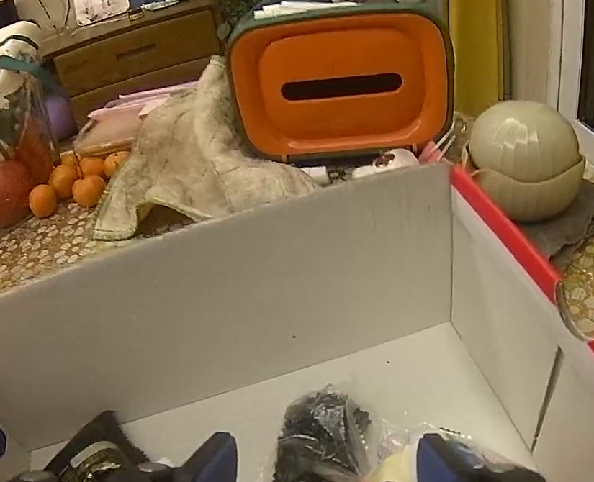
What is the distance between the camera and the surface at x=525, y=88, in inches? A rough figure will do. approximately 56 inches
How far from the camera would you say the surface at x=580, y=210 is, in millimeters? approximately 358 millimeters
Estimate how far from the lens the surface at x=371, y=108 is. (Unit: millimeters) approximately 441 millimeters
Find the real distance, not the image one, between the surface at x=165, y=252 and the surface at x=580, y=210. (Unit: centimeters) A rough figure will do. approximately 29 centimeters
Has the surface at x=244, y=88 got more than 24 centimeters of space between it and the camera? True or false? true
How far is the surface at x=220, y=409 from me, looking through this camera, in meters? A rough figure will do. approximately 0.28 meters
